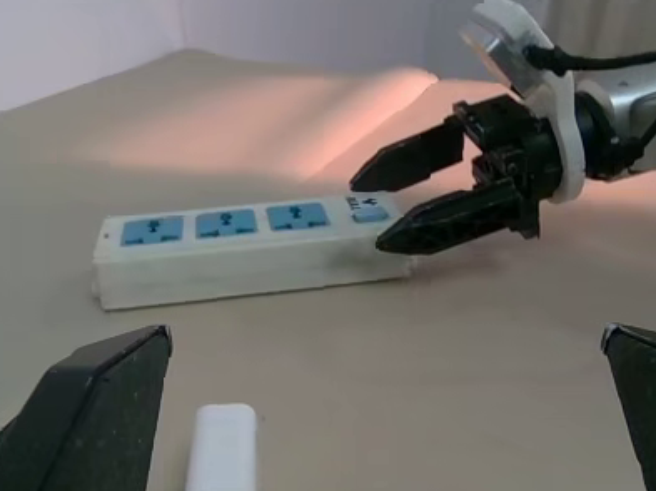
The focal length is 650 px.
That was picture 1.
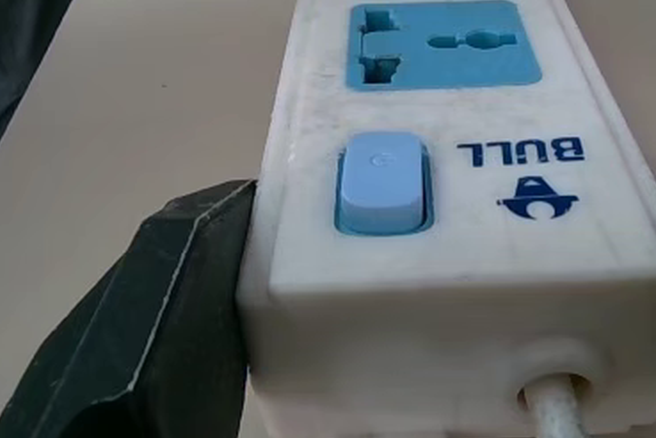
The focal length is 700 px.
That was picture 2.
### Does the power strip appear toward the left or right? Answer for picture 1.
left

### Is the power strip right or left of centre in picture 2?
right

